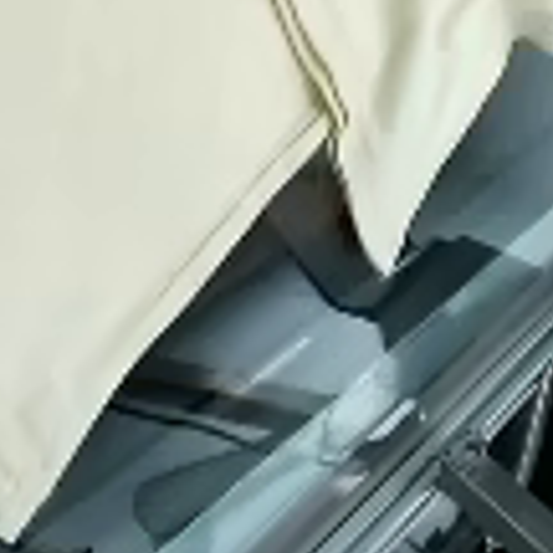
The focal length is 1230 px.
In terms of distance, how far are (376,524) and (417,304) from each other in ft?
0.354

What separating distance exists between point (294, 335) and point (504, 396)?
0.736ft

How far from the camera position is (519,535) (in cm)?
55.9

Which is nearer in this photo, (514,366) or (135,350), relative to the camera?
(135,350)

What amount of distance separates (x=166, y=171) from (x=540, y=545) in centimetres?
31.7

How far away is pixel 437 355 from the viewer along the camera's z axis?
57.0 cm

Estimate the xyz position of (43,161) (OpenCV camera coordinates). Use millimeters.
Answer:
(-51, -25, 276)

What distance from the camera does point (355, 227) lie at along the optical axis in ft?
1.417

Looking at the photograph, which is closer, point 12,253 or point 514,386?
point 12,253

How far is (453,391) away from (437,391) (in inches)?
0.78

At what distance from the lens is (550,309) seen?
68.7 cm

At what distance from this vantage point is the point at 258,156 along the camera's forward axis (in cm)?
35.0

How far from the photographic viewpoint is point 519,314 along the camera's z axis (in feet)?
2.164

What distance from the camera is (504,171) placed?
22.40 inches

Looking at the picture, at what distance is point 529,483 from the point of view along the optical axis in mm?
752

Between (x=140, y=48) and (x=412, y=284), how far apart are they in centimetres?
25.6

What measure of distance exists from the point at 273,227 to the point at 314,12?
82mm

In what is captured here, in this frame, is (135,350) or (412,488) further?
(412,488)

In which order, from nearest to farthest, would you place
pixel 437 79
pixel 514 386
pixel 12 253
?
pixel 12 253, pixel 437 79, pixel 514 386

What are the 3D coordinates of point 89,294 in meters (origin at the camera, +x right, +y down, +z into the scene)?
(-0.046, 0.005, 0.309)

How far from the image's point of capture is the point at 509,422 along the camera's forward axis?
671mm

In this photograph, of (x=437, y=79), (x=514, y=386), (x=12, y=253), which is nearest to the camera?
(x=12, y=253)

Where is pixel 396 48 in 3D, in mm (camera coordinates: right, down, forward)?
(38, -71, 392)
